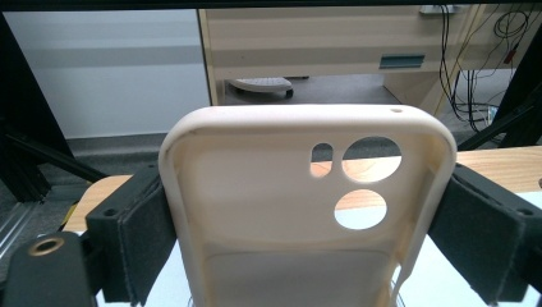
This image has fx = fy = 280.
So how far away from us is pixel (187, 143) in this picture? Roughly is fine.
3in.
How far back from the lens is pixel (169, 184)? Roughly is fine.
3in.
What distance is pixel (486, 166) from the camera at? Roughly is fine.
14in.
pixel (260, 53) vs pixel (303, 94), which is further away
Pixel (303, 94).
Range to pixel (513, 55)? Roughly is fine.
54in.
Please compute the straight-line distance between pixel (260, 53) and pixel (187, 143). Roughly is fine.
49in.
